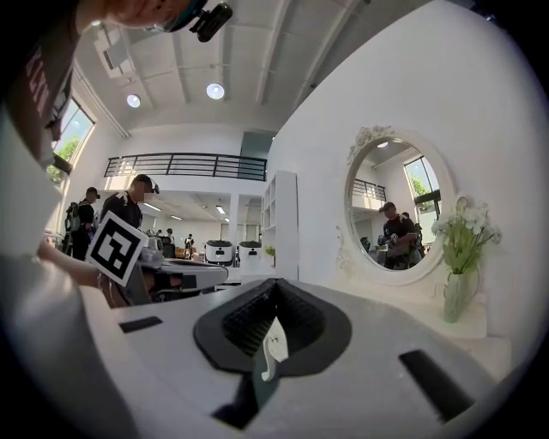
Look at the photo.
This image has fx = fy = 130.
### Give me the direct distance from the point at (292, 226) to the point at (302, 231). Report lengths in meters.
0.13m

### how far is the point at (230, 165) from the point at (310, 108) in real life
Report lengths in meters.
3.24m

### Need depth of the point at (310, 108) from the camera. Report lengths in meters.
1.23m

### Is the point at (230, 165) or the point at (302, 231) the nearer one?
The point at (302, 231)

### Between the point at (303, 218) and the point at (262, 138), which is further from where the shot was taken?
The point at (262, 138)

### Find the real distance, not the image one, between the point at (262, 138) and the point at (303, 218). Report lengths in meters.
4.57m

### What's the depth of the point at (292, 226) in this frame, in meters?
1.36m

